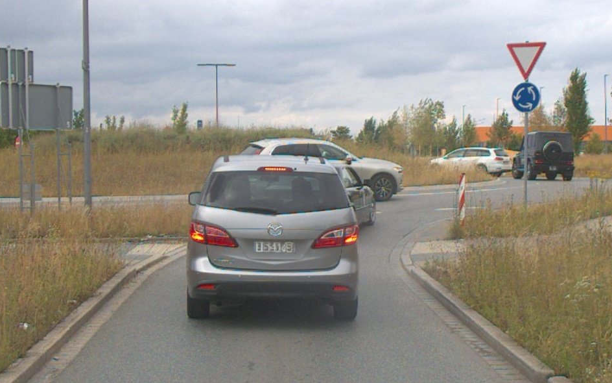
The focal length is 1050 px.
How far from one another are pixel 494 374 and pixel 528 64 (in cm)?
1409

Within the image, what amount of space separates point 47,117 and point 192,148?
1499 cm

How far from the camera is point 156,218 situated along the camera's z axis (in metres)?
20.5

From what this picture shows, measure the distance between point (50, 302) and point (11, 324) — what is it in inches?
60.3

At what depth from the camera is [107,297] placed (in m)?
11.5

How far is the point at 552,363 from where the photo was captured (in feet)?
26.0

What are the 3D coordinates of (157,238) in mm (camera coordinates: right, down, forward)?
(-2688, 808, 18834)

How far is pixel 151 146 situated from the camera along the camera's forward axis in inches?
1486

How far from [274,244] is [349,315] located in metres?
1.02

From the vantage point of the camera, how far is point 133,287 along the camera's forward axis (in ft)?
42.6

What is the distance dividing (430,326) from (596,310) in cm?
231

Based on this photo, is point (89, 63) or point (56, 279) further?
point (89, 63)

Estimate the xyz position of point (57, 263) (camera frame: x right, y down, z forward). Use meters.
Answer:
(-2.58, 0.72, 10.81)

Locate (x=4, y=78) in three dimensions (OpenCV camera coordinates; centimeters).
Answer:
(-600, -213, 2070)

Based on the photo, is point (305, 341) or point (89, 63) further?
point (89, 63)

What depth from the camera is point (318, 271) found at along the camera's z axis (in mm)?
9954

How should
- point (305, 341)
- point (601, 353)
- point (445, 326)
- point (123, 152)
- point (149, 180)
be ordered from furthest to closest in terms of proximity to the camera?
point (123, 152), point (149, 180), point (445, 326), point (305, 341), point (601, 353)

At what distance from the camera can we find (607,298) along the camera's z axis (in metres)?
8.42

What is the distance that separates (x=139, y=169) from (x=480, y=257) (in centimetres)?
2384

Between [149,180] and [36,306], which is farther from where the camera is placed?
[149,180]

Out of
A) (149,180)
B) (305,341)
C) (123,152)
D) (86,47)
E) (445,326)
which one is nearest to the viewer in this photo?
(305,341)

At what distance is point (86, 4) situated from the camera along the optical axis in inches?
795

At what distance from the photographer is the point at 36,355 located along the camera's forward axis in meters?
8.09
